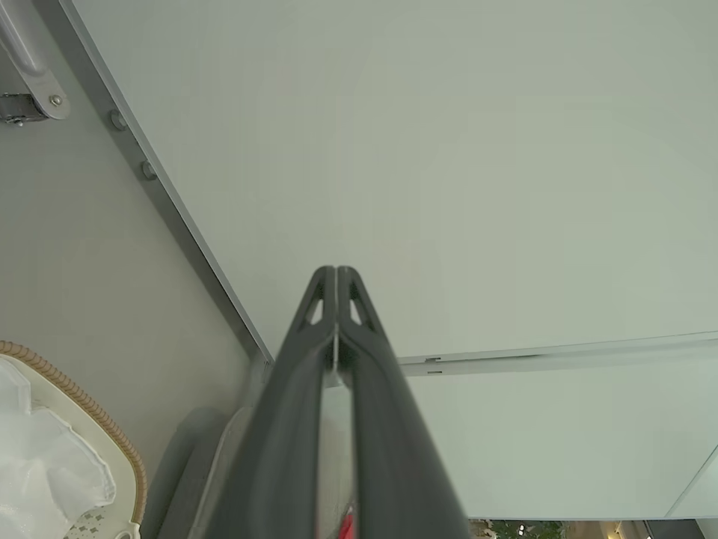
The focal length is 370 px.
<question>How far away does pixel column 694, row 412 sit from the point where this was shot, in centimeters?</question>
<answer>92.8 centimeters</answer>
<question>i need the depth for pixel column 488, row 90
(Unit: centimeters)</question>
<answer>50.4 centimeters</answer>
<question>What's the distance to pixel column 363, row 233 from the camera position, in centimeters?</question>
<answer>66.6 centimeters</answer>
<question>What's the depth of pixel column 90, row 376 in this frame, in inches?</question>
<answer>19.9 inches</answer>
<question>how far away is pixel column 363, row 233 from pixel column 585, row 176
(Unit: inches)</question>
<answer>14.0 inches</answer>
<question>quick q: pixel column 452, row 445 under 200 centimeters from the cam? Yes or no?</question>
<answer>yes</answer>
